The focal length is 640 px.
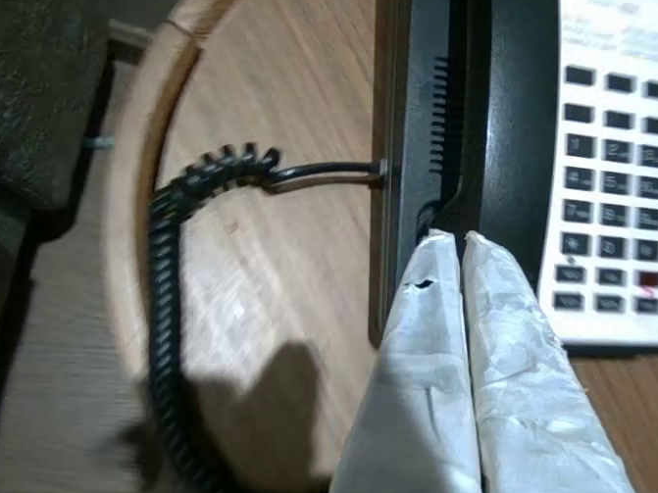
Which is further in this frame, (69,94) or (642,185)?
(69,94)

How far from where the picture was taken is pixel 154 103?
0.982 ft

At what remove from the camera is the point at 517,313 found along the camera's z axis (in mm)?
105

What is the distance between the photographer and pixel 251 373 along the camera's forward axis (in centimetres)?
28.6

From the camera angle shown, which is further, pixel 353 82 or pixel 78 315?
pixel 78 315

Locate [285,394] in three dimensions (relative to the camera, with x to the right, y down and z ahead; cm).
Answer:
(-1.9, 6.7, 28.8)

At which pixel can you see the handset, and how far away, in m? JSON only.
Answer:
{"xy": [515, 72], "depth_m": 0.253}

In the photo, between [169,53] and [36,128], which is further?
[36,128]

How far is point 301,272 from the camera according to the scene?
0.989 feet

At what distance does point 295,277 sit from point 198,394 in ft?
0.221

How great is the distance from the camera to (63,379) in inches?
32.64

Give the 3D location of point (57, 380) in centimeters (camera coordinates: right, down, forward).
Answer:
(-33.7, 17.0, 82.7)

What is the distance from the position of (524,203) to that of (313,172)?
3.94 inches

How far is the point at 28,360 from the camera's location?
82.2cm

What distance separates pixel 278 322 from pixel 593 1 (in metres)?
0.208

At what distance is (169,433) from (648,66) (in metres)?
0.276

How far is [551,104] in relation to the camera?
0.258 meters

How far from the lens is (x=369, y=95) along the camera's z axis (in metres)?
0.325
